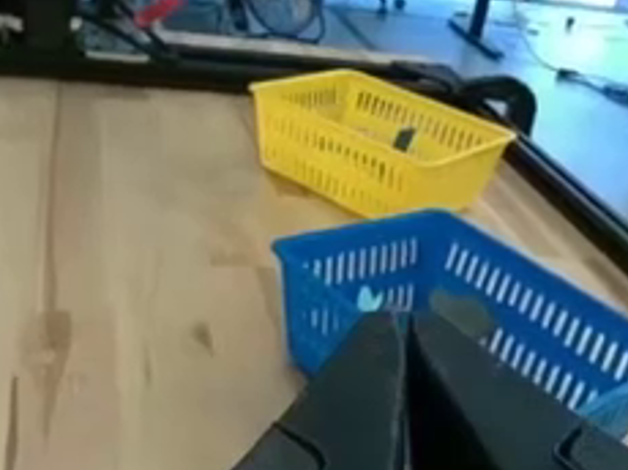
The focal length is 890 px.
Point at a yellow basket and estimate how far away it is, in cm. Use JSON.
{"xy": [369, 143], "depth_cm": 54.6}
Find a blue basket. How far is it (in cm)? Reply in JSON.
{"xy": [369, 266], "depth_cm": 43.2}
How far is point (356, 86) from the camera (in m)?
0.673
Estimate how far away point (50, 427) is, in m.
0.346
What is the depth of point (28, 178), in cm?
54.3
